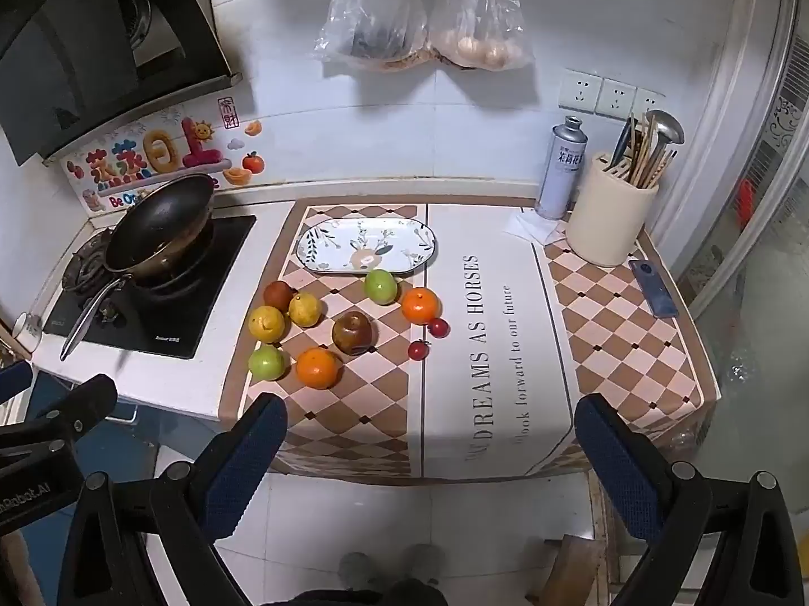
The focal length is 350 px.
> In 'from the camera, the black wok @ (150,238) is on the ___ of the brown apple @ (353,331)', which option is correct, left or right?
left
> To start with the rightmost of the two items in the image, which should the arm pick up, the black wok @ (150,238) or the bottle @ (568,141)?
the bottle
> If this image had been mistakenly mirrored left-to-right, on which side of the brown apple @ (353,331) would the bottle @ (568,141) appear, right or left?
left
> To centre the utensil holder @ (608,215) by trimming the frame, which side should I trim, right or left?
left
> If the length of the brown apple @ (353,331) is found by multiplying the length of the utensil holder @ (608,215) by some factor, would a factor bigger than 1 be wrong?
yes
